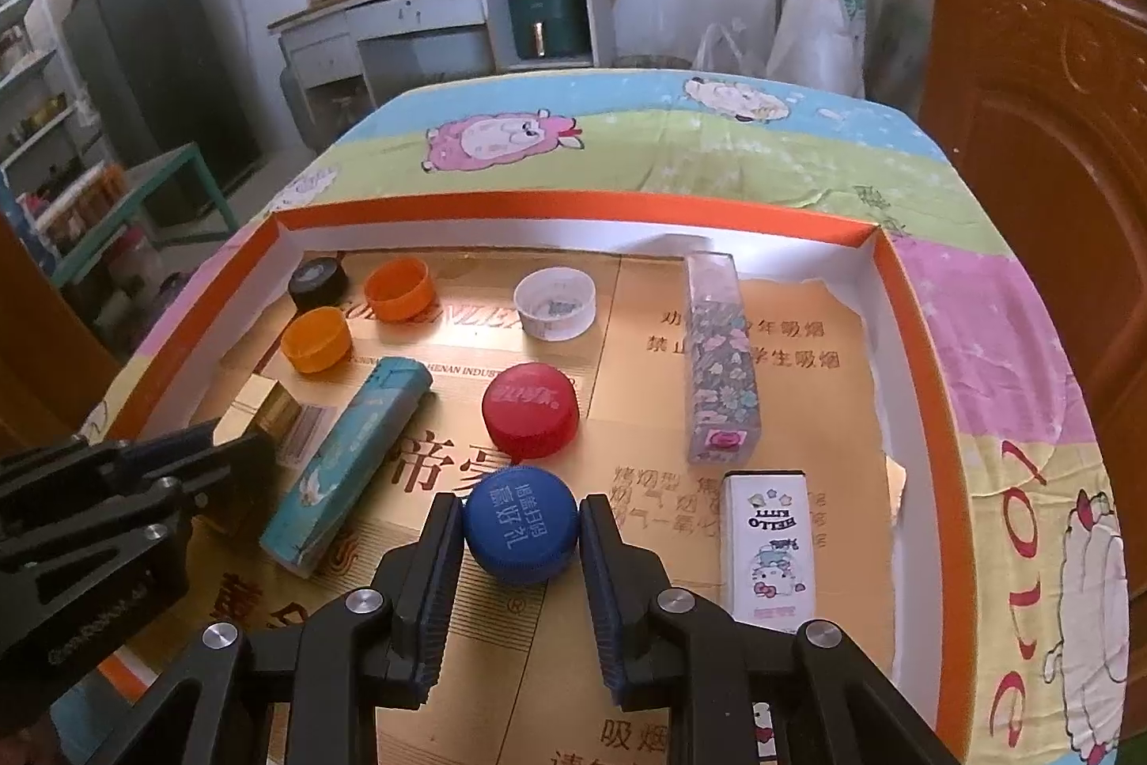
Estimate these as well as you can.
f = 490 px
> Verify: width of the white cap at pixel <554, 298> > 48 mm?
no
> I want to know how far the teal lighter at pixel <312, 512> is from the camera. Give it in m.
roughly 0.135 m
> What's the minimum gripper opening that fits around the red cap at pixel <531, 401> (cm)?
roughly 2.8 cm
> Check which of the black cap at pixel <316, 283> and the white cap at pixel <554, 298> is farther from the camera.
the black cap
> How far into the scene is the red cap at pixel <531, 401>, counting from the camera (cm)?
roughly 14.6 cm
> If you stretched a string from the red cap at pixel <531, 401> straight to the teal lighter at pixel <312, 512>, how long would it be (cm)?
roughly 7.6 cm
